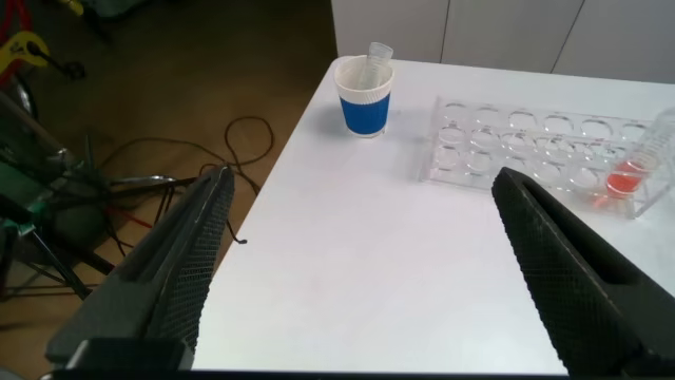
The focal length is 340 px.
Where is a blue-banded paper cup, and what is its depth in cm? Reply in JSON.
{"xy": [364, 101], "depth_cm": 42.9}
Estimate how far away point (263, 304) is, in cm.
36.7
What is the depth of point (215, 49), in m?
2.163
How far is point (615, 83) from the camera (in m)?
0.485
